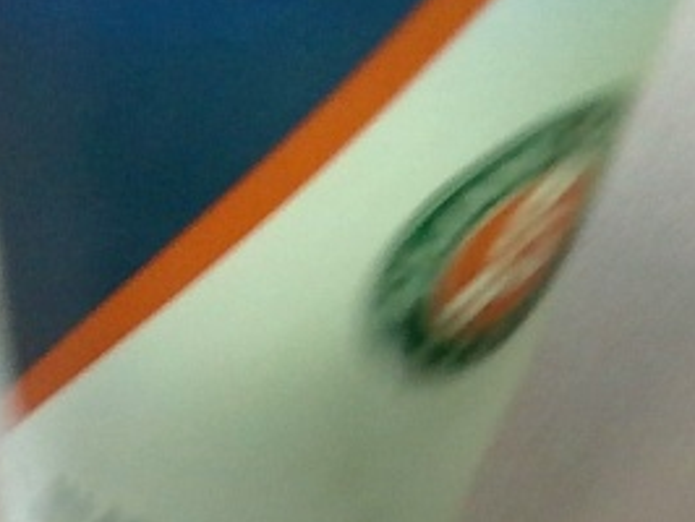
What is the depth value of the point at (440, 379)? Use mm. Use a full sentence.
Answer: The point at (440, 379) appears at a camera distance of 111 millimetres.
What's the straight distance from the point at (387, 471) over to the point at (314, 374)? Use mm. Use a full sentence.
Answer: The straight-line distance between the point at (387, 471) and the point at (314, 374) is 23 millimetres.
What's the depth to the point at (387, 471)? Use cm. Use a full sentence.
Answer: The point at (387, 471) appears at a camera distance of 11.9 centimetres.
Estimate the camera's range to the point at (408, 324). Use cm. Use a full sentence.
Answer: From the lens, the point at (408, 324) is about 10.1 centimetres away.
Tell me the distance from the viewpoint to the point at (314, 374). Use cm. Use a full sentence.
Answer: The camera is separated from the point at (314, 374) by 10.2 centimetres.
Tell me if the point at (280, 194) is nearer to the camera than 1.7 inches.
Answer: no
